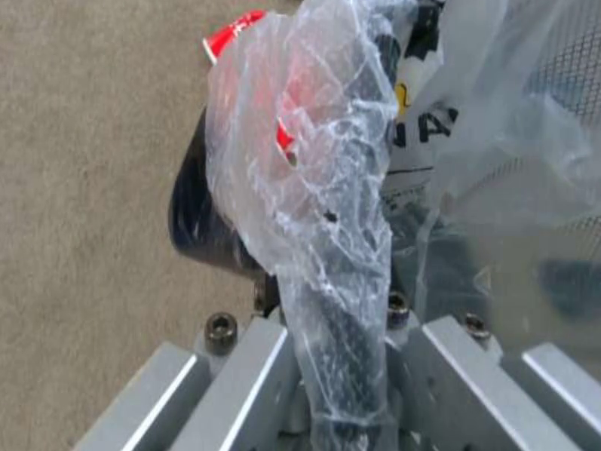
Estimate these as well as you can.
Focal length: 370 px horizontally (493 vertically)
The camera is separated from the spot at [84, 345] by 37 cm.
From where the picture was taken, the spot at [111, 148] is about 42 cm away.
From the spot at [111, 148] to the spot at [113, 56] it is 9 cm.
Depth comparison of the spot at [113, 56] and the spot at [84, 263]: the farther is the spot at [113, 56].
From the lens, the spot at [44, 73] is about 42 cm away.
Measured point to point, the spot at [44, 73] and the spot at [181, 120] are 16 cm apart.
